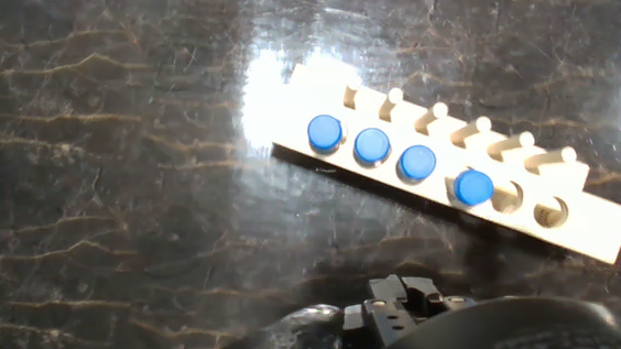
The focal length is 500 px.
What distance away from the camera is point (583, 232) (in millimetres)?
296

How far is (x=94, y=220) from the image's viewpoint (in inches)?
14.85

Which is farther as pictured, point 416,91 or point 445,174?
point 416,91

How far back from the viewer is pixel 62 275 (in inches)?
14.79

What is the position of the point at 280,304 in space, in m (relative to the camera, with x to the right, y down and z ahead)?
(-0.023, 0.098, 0.375)

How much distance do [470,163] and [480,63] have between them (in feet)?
0.369

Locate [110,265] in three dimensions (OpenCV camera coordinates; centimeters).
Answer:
(-15.0, 6.9, 37.6)

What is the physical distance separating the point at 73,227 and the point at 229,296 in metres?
0.128

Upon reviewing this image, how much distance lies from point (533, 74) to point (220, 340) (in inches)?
12.20

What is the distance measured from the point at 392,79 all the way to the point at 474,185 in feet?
0.421

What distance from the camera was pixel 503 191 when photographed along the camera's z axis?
0.304 meters

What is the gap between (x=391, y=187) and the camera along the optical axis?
37.7 cm

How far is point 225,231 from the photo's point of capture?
14.81 inches

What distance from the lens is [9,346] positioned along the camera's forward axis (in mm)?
372

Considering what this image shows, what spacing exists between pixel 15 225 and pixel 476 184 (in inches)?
13.00

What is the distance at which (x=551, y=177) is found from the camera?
0.981 ft

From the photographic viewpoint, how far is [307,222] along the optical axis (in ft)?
1.235

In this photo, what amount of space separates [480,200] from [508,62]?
0.149 meters

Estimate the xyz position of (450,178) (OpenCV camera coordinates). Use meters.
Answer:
(0.085, 0.003, 0.300)

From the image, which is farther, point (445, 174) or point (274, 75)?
point (274, 75)

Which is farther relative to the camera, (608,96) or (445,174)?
(608,96)
